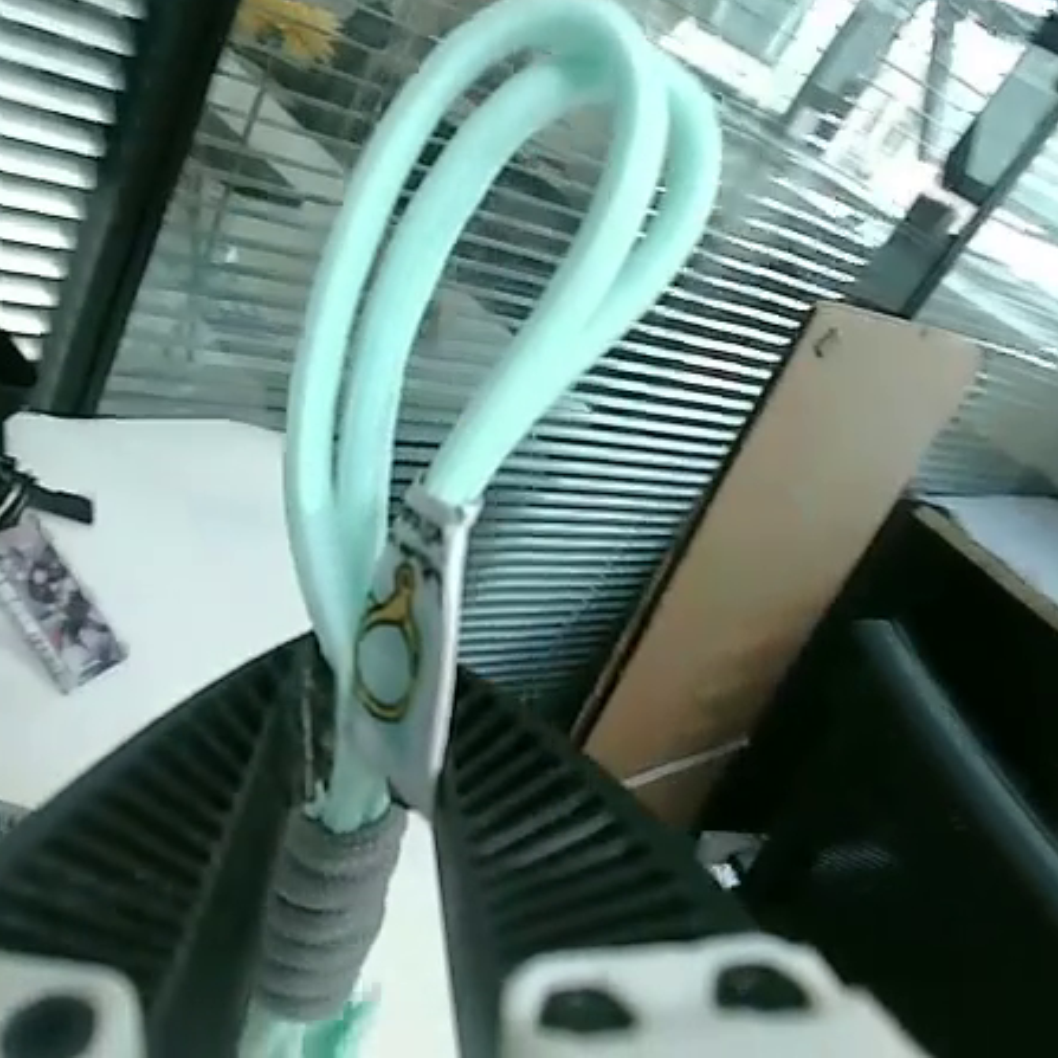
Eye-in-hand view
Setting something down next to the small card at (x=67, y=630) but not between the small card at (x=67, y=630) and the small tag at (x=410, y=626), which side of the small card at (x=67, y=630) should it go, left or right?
left
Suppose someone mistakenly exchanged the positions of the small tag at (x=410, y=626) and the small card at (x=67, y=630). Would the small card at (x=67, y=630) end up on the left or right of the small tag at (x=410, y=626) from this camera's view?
right
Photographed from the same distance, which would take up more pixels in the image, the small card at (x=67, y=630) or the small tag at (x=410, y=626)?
the small card
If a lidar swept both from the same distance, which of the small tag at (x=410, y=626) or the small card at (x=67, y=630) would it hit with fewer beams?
the small tag
